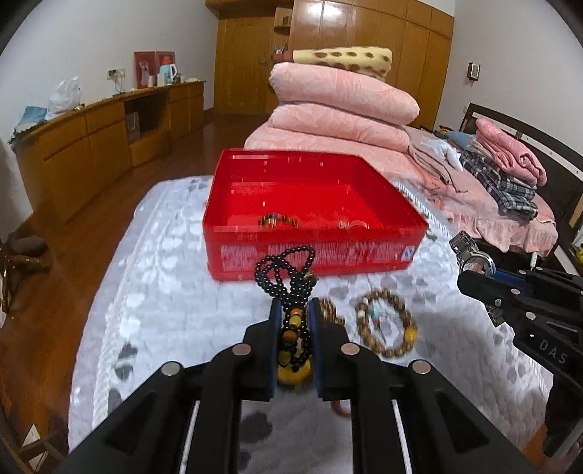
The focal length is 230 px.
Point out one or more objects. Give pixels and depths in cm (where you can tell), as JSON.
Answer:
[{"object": "yellow bead", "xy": [410, 334], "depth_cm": 19.2}, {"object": "white leaf-patterned bedspread", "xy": [162, 309], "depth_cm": 19.6}, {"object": "reddish-brown wooden ring", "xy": [342, 408]}]

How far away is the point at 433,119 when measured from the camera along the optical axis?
274.7cm

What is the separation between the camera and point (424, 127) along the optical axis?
2.664 m

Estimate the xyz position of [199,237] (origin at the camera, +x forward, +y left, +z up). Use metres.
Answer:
(0.287, 0.119, 0.000)

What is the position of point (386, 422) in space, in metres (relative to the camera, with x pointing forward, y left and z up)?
(0.040, -0.023, -0.045)

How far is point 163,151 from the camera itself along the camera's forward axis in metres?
1.781

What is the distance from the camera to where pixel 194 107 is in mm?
2192

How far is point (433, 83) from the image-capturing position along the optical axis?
94.63 inches

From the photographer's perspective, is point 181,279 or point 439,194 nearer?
point 181,279

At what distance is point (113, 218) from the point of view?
3.440 feet

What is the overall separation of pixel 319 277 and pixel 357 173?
0.253 m

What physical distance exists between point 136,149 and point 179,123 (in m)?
0.730

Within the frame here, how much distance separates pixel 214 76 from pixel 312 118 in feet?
11.379

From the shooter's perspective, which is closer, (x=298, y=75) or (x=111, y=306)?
(x=111, y=306)

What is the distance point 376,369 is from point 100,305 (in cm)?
26.5

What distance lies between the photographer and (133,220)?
0.302 m

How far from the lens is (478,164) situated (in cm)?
91.9

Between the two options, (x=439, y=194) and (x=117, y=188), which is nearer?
(x=439, y=194)
